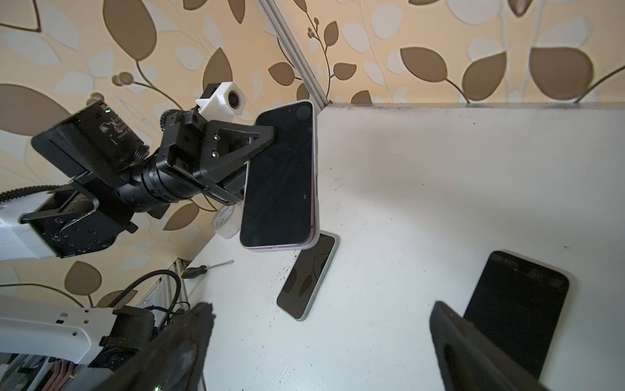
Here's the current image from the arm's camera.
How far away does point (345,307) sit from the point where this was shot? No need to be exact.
~14 inches
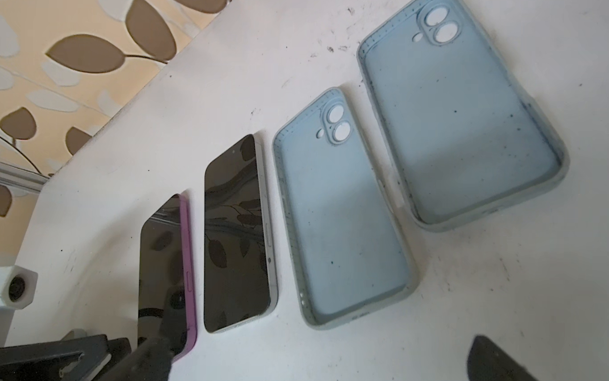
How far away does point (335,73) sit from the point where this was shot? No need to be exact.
~10 inches
